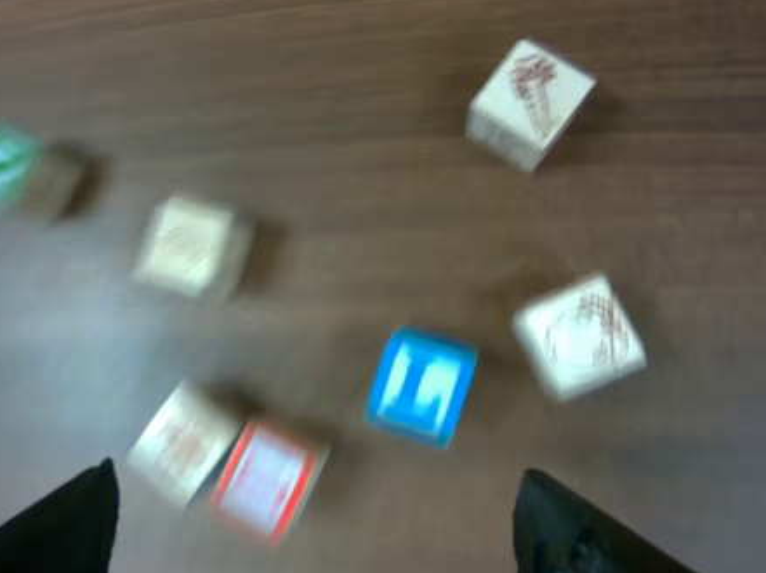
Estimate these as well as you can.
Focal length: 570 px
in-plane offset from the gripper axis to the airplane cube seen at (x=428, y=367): 3.8 cm to the right, 3.4 cm down
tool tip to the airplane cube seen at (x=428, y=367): 10.6 cm
